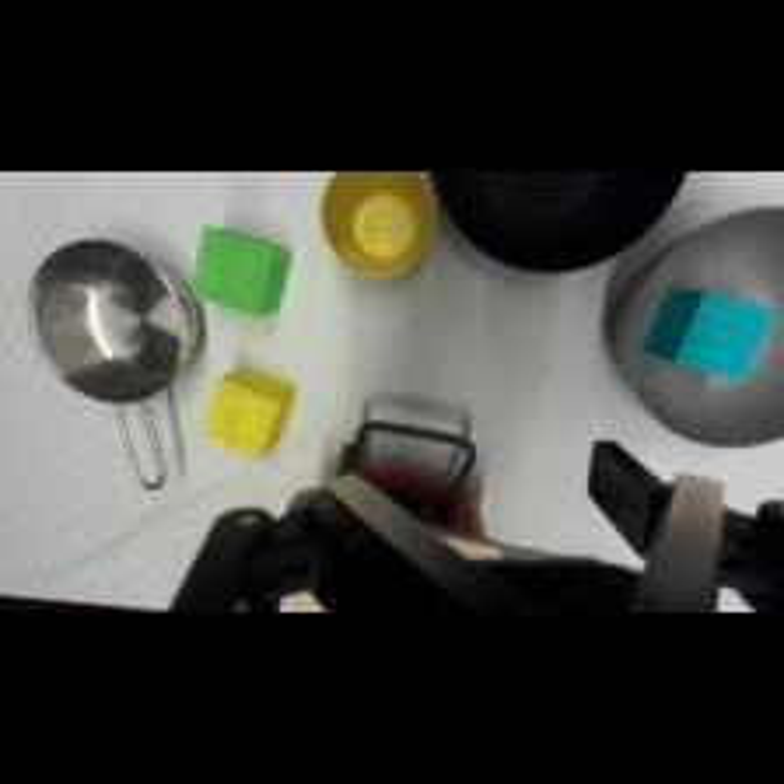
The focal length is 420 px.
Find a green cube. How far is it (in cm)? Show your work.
Location: (243, 271)
Edges: (231, 306), (249, 235)
Size in pixels = √((249 - 231)² + (306 - 235)²) = 73 px
Physical size ≈ 5.8 cm
Depth = focal length × physical size / size in pixels = 420 × 5.8 / 73 = 33.4 cm
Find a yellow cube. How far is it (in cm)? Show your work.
Location: (250, 411)
Edges: (216, 398), (281, 424)
Size in pixels = √((281 - 216)² + (424 - 398)²) = 70 px
Physical size ≈ 5.9 cm
Depth = focal length × physical size / size in pixels = 420 × 5.9 / 70 = 35.4 cm
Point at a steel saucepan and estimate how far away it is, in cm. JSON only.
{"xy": [110, 327], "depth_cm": 40.1}
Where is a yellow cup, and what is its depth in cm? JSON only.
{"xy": [379, 222], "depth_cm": 36.5}
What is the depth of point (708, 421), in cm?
37.6
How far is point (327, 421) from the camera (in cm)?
41.7
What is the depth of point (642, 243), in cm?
36.4
